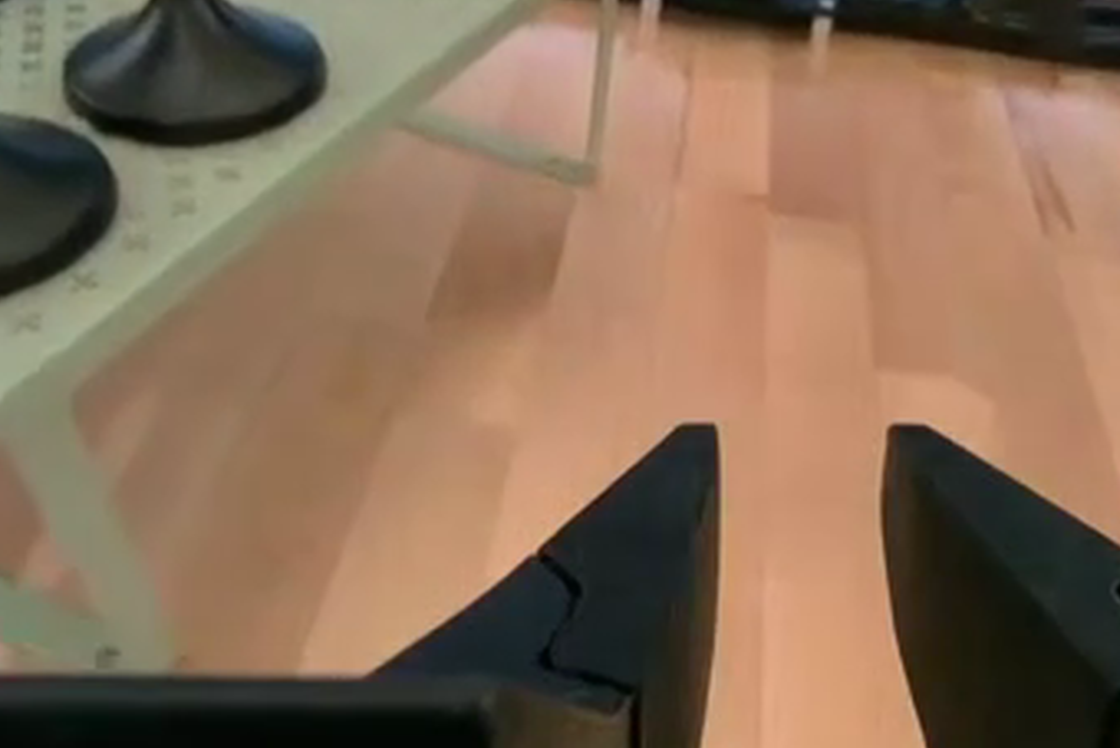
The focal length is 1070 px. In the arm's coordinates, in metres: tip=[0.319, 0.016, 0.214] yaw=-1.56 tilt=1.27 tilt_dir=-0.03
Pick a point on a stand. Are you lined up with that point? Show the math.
Stand: at (196, 74)
Going straight down, the gripper lands: below the picture
Offset right in the picture ≈ -0.138 m
Offset up in the picture ≈ 0.186 m
Picture right, in the arm's axes = (cos(yaw), sin(yaw)) = (cos(-1.56), sin(-1.56)) = (0.011, -1.000)
Picture up, in the arm's axes = (-sin(yaw), cos(yaw)) = (1.000, 0.011)
Move = offset right · picture right + offset up · picture up = -0.138 · (0.011, -1.000) + 0.186 · (1.000, 0.011) = (0.184, 0.140) m
New position = tip + move = (0.319, 0.016) + (0.184, 0.140) = (0.503, 0.156) m
Length of the move = √(0.184² + 0.140²) = 0.231 m
Lined up (within 0.02 m)? 0.231 ≥ 0.02, so no
